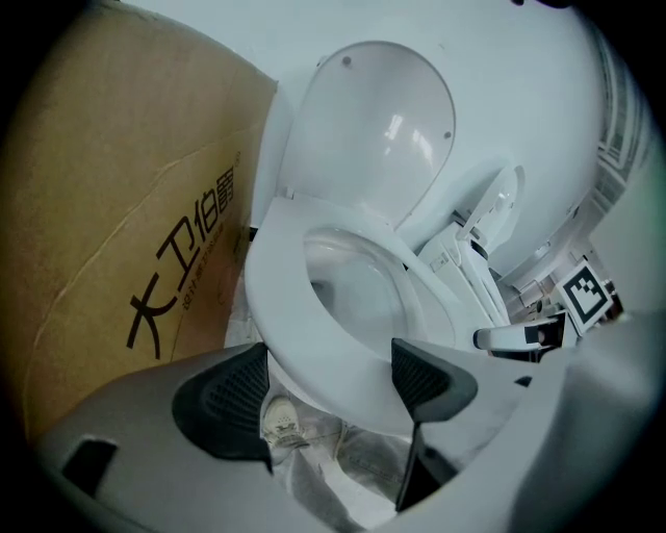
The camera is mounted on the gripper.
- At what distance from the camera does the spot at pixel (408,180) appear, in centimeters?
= 34.2
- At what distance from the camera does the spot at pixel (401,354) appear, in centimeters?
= 7.1
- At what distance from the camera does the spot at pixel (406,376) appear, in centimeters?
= 6.5
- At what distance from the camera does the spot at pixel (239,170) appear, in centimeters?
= 31.1
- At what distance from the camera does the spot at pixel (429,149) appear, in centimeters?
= 28.5
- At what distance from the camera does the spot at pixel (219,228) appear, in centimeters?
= 27.8
